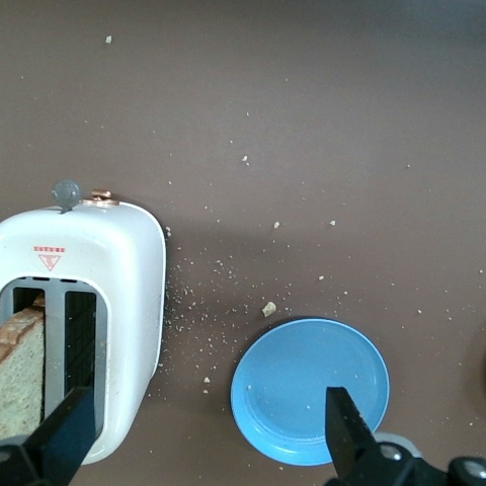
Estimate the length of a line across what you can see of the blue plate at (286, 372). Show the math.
Actual size ≈ 19.8 cm
Edge pixels: (244, 435), (373, 344)
Size in pixels = √((373 - 244)² + (435 - 344)²) = 158 px
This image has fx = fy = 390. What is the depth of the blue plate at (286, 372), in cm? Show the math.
Distance = focal length × actual size / size in pixels = 390 × 19.8 / 158 = 48.9 cm
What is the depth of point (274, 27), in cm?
43.7
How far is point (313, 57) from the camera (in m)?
0.444
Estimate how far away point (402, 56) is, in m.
0.447
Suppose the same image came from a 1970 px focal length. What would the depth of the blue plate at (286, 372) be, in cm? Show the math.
Distance = focal length × actual size / size in pixels = 1970 × 19.8 / 158 = 246.9 cm
